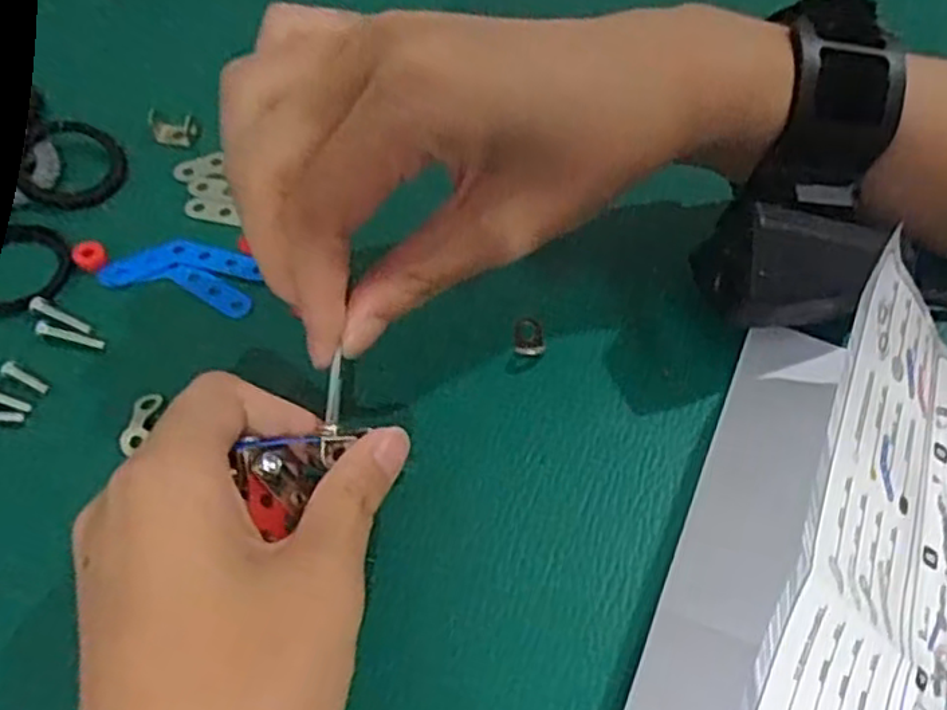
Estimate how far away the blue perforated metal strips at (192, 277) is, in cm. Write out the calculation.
Endpoints: (99, 270), (251, 308)
Real size ≈ 5.5 cm
Apparent size = √((251 - 99)² + (308 - 270)²) = 157 px
Focal length ≈ 790 px
Depth = focal length · real size / apparent size = 790 · 5.5 / 157 = 27.7 cm
